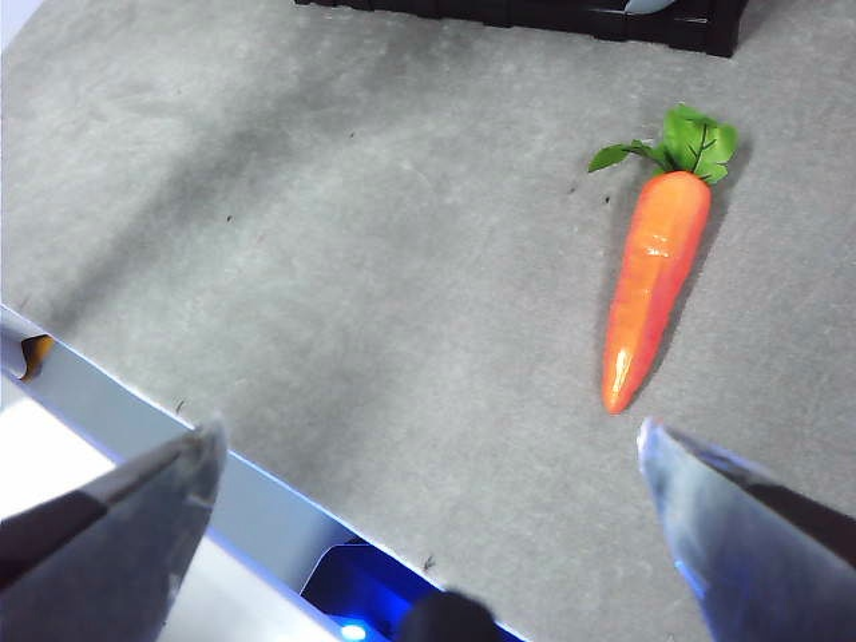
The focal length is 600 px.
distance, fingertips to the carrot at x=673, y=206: 25.6 cm
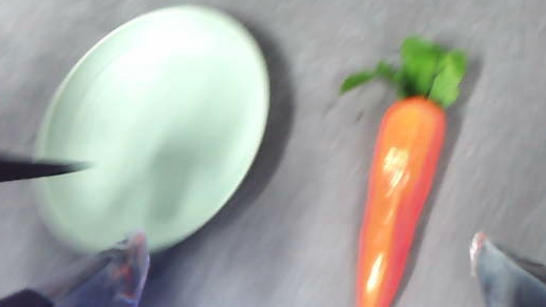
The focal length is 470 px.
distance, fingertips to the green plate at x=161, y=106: 30.1 cm
